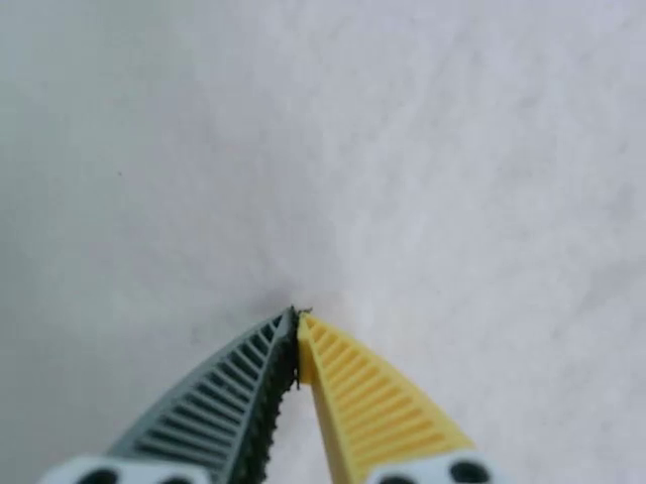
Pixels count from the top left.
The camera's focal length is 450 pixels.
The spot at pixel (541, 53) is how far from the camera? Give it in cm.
Roughly 11.5 centimetres

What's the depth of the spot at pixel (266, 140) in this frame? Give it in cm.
Roughly 12.2 centimetres

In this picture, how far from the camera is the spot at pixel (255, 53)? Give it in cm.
Roughly 12.0 centimetres

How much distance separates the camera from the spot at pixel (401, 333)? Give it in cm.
Roughly 12.6 centimetres

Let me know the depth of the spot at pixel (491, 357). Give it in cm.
Roughly 12.5 centimetres

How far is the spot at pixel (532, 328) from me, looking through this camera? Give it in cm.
Roughly 12.3 centimetres

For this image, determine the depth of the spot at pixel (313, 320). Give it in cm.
Roughly 12.0 centimetres

